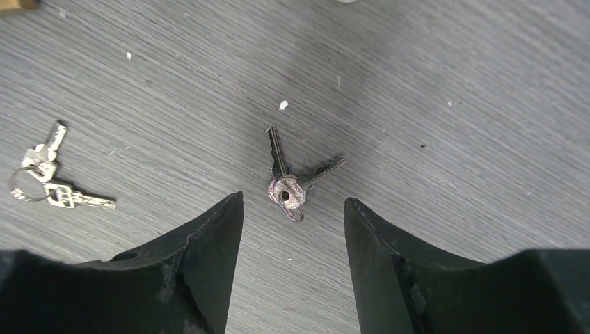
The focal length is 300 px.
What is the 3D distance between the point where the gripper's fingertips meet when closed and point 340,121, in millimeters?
48

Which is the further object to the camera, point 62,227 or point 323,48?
point 62,227

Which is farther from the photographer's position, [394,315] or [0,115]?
[0,115]

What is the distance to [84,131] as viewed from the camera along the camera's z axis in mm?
166

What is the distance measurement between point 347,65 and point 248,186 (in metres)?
0.08

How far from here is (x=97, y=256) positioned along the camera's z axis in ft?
0.66

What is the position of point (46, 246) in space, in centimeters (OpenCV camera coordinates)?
(-16.8, 5.3, 20.0)

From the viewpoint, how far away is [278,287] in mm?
200

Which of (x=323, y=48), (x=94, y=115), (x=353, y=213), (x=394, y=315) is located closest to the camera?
(x=394, y=315)

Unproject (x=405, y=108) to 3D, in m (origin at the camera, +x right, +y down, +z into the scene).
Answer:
(0.054, -0.030, 0.150)

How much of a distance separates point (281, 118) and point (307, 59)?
1.25 inches

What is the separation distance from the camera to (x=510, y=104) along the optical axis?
0.14m

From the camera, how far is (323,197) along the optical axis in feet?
0.56

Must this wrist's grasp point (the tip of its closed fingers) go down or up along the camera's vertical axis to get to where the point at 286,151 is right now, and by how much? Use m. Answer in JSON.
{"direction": "up", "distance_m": 0.026}

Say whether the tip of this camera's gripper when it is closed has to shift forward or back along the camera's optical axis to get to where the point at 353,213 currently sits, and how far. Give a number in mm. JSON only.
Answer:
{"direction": "back", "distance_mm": 29}

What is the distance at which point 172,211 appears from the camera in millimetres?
183

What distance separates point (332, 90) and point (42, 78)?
0.496 feet

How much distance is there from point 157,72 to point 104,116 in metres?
0.04

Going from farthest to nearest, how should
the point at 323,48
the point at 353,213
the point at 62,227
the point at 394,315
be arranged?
the point at 62,227 → the point at 323,48 → the point at 353,213 → the point at 394,315

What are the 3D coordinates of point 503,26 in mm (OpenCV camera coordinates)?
(92, -63, 133)

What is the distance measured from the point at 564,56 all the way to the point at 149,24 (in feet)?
0.63

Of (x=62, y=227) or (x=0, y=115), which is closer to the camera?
(x=0, y=115)

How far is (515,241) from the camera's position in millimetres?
174

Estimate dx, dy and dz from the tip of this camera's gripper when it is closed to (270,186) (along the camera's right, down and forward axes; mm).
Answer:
(-12, -6, 20)

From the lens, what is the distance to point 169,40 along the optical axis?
145 millimetres

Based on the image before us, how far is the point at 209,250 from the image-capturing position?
0.307ft

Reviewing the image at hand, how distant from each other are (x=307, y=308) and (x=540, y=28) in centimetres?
20.2
